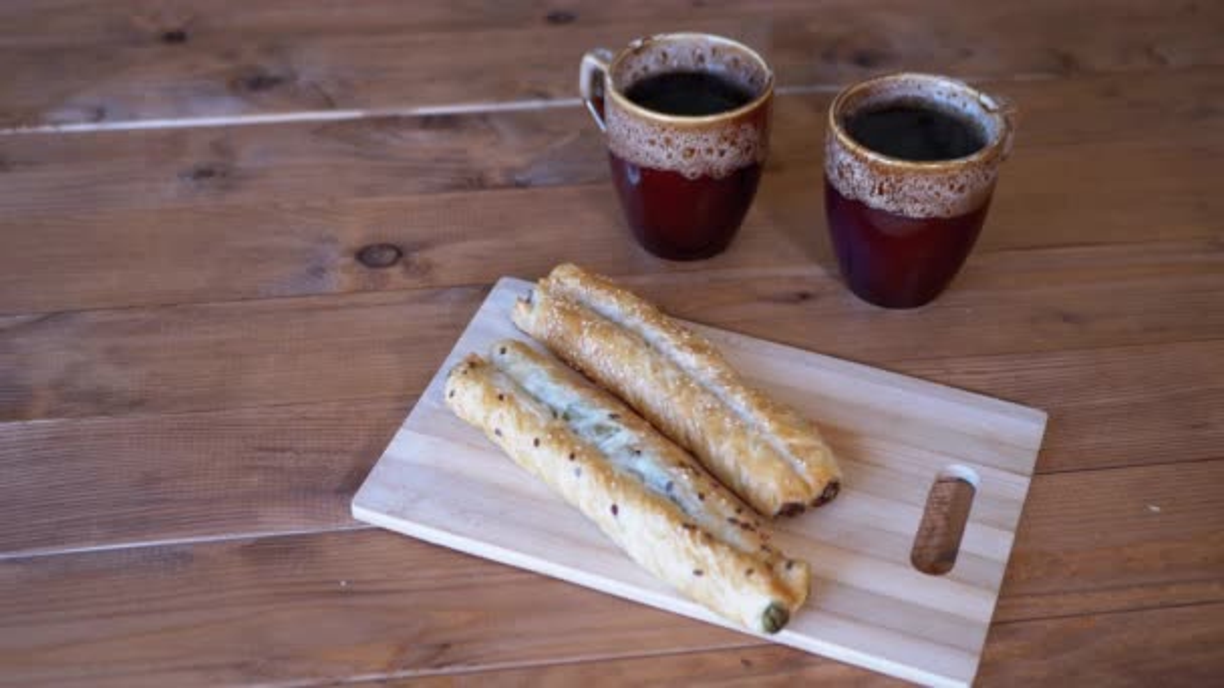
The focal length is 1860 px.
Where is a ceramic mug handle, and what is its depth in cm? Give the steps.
Pixel: (594, 83)
Opposite edges: (594, 49), (600, 129)
Apparent span = √((600 - 594)² + (129 - 49)²) = 80 px
Real span ≈ 4.5 cm
Depth = focal length × real span / apparent span = 1860 × 4.5 / 80 = 104.6 cm
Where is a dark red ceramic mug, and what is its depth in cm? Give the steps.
Pixel: (910, 182)
Opposite edges: (878, 304), (937, 77)
Apparent span = √((937 - 878)² + (304 - 77)²) = 235 px
Real span ≈ 12.5 cm
Depth = focal length × real span / apparent span = 1860 × 12.5 / 235 = 98.9 cm
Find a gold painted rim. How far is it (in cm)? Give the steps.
Pixel: (923, 165)
Opposite edges: (830, 117), (1011, 125)
Apparent span = √((1011 - 830)² + (125 - 117)²) = 181 px
Real span ≈ 9.6 cm
Depth = focal length × real span / apparent span = 1860 × 9.6 / 181 = 98.7 cm
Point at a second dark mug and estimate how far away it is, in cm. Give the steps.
Pixel: (683, 135)
Opposite edges: (667, 35), (699, 258)
Apparent span = √((699 - 667)² + (258 - 35)²) = 225 px
Real span ≈ 12.5 cm
Depth = focal length × real span / apparent span = 1860 × 12.5 / 225 = 103.3 cm
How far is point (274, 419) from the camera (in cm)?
98.1
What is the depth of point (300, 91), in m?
1.224
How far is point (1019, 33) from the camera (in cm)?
128.6
